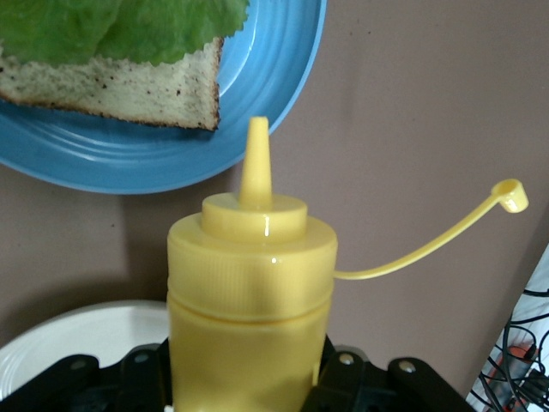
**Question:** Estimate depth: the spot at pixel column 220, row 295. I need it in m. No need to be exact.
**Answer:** 0.09

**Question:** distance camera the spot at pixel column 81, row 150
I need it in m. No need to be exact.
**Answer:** 0.18

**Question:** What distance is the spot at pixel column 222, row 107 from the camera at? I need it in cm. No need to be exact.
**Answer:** 19

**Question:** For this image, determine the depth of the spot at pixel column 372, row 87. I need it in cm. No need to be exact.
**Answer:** 23

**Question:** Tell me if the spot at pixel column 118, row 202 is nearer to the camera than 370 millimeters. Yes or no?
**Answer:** yes

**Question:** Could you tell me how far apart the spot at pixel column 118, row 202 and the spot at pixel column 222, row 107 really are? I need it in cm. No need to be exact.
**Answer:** 9

